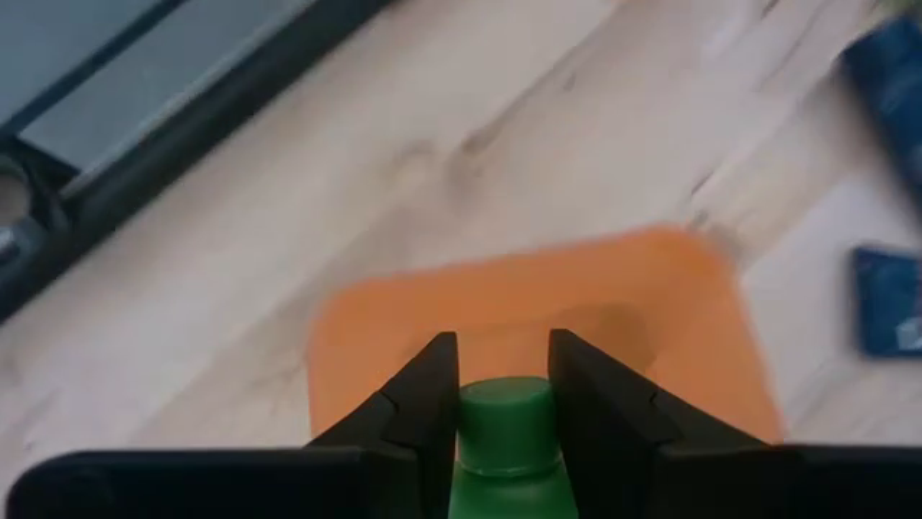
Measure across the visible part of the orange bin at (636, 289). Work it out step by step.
Real size ≈ 18.9 cm
Opposite edges: (312, 328), (751, 335)
Size in the image = √((751 - 312)² + (335 - 328)²) = 439 px
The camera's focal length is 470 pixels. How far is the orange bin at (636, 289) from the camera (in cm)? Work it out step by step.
Distance from the camera = focal length × real size / size in the image = 470 × 18.9 / 439 = 20.2 cm
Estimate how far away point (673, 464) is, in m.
0.054
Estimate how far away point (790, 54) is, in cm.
21.9
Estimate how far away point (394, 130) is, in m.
0.238
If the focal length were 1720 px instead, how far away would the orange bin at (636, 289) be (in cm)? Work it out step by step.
Distance from the camera = focal length × real size / size in the image = 1720 × 18.9 / 439 = 74.1 cm
